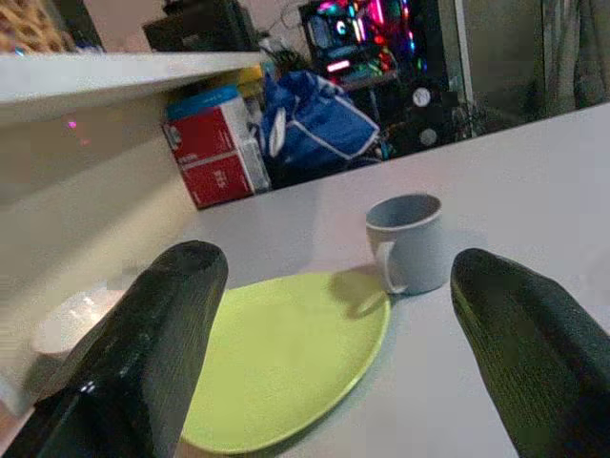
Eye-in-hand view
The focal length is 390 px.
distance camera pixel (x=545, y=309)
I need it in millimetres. 69
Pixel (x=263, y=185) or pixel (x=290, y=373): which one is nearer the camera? pixel (x=290, y=373)
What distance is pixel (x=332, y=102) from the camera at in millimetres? 942
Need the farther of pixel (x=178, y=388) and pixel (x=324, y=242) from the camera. pixel (x=324, y=242)
